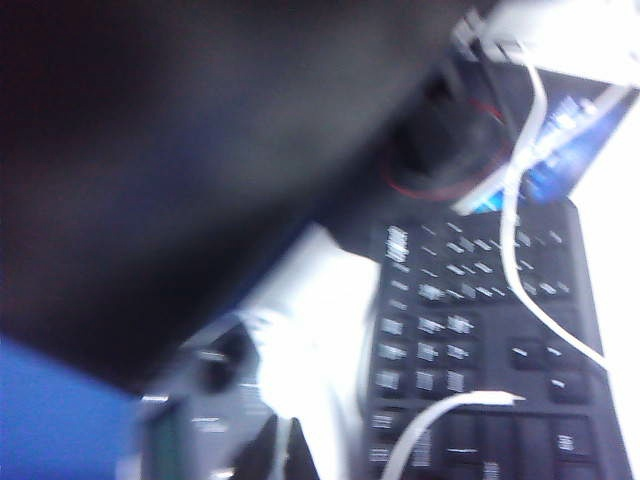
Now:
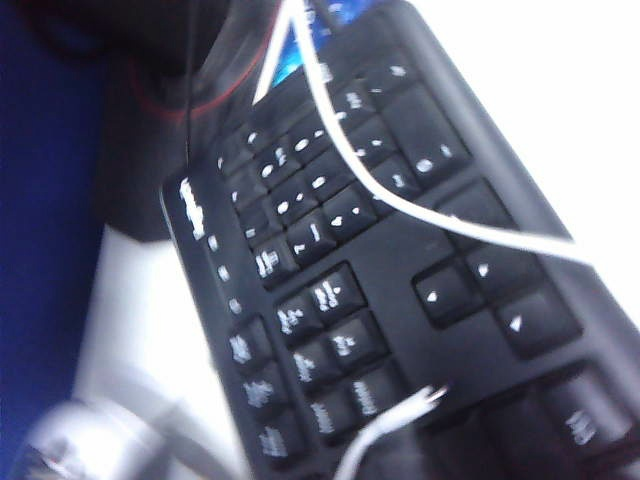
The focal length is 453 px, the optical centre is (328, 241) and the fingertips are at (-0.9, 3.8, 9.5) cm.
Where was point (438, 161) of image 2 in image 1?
[558, 291]
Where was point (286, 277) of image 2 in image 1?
[439, 305]
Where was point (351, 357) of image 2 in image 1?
[461, 361]
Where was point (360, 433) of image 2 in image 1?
[448, 398]
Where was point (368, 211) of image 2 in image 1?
[506, 296]
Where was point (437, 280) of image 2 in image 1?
[527, 345]
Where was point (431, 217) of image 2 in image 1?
[540, 314]
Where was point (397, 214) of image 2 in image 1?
[521, 304]
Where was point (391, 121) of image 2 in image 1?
[542, 260]
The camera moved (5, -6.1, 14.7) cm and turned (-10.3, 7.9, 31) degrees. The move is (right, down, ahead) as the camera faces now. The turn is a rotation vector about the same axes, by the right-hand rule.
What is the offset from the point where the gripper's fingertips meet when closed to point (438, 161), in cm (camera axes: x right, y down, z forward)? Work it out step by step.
Match in image 1: (558, 291)
Lens distortion: small
Corrected for the turn = (558, 291) rotated by (10.3, -7.9, -31) degrees = (462, 108)
Disparity in y = 108 − 161 = -53 px
Pixels from centre = 108 − 241 = -133 px
Depth = (focal length × move down − pixels from centre × move ahead) ÷ disparity = (453 × (-6.1) − (-133) × 14.7) ÷ (-53) = (-2763.3 − (-1955.1)) ÷ (-53) = -808.2 ÷ (-53) = 15.2 cm
Right of the camera = (x − centre x) × depth ÷ focal length = (438 − 328) × 15.2 ÷ 453 = 3.7 cm
Down from the camera = (y − centre y) × depth ÷ focal length = (161 − 241) × 15.2 ÷ 453 = -2.7 cm
From the fingertips = (right, down, depth) − fingertips = (3.7, -2.7, 15.2) − (-0.9, 3.8, 9.5) = (4.6, -6.5, 5.7) cm
Between the fingers? no
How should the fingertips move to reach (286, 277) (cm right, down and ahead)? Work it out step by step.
Match in image 1: (439, 305)
Lens distortion: small
Corrected for the turn = (439, 305) rotated by (10.3, -7.9, -31) degrees = (373, 178)
Disparity in y = 178 − 277 = -99 px
Pixels from centre = 178 − 241 = -63 px
Depth = (focal length × move down − pixels from centre × move ahead) ÷ disparity = (453 × (-6.1) − (-63) × 14.7) ÷ (-99) = (-2763.3 − (-926.1)) ÷ (-99) = -1837.2 ÷ (-99) = 18.6 cm
Right of the camera = (x − centre x) × depth ÷ focal length = (286 − 328) × 18.6 ÷ 453 = -1.7 cm
Down from the camera = (y − centre y) × depth ÷ focal length = (277 − 241) × 18.6 ÷ 453 = 1.5 cm
From the fingertips = (right, down, depth) − fingertips = (-1.7, 1.5, 18.6) − (-0.9, 3.8, 9.5) = (-0.8, -2.3, 9.1) cm
Between the fingers? no
